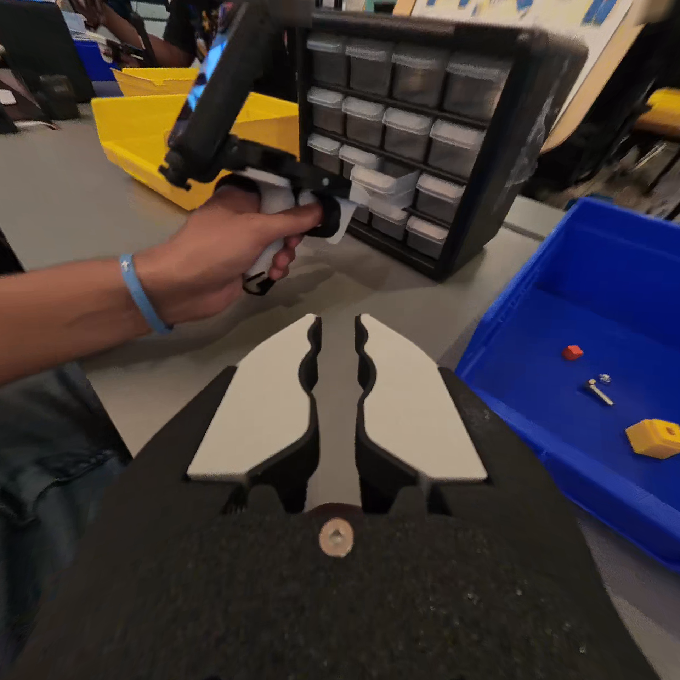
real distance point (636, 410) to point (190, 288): 15.2 inches
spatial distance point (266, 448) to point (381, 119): 14.5 inches
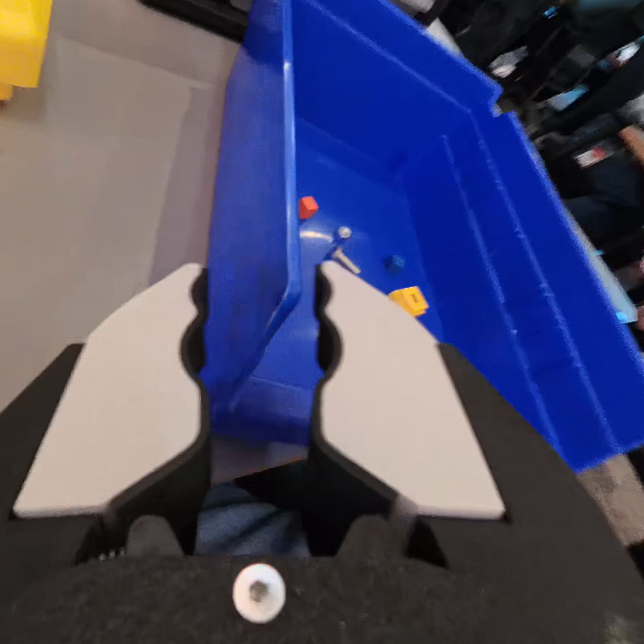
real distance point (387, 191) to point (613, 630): 14.3 inches
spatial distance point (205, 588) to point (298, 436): 4.7 inches
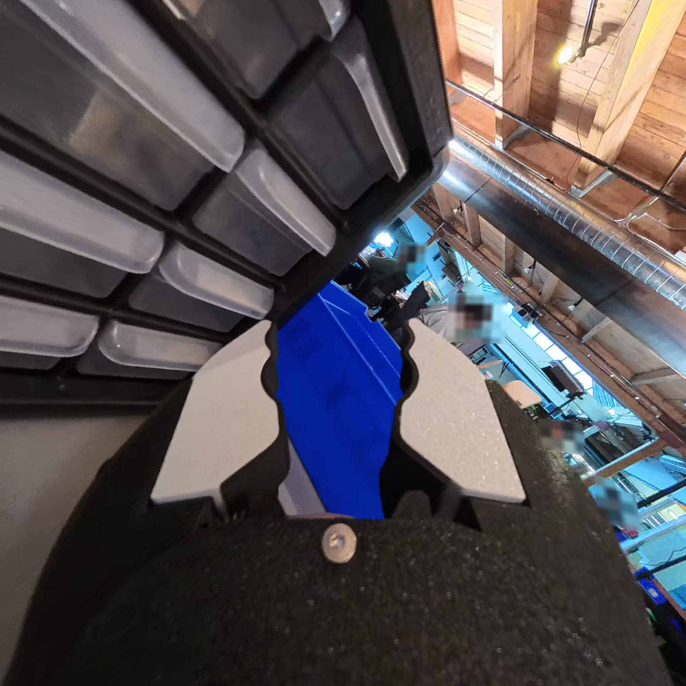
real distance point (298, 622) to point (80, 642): 1.2 inches
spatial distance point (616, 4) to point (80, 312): 158.5 inches
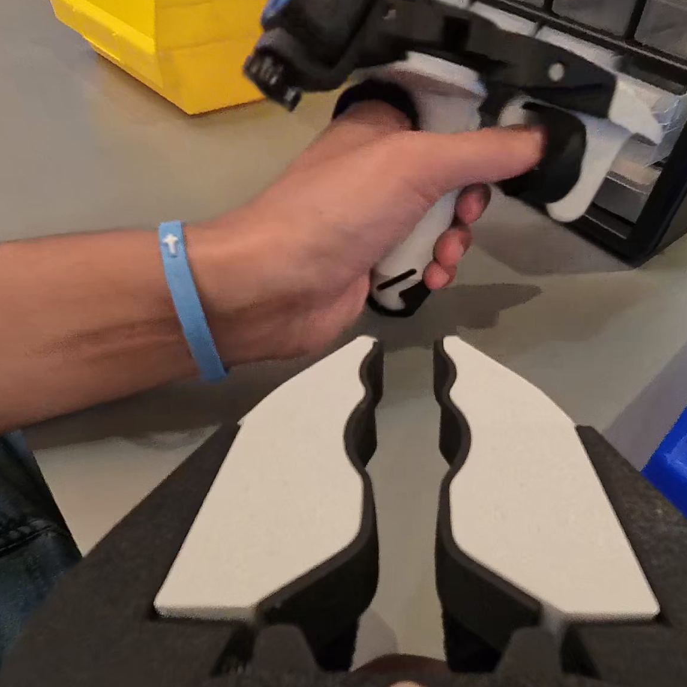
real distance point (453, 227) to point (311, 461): 6.9 inches
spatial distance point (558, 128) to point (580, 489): 6.9 inches
